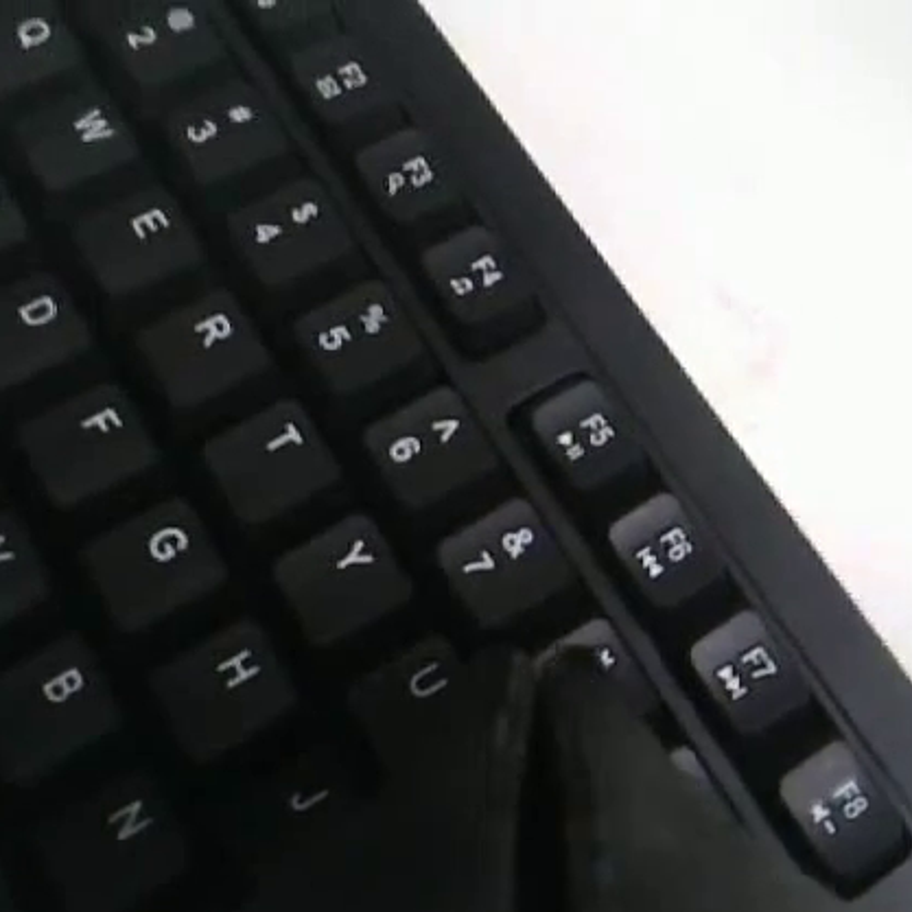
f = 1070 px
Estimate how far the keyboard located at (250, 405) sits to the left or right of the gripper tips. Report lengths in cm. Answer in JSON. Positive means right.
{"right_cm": -3.8}

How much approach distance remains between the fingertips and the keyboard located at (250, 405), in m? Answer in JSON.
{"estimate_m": 0.041}

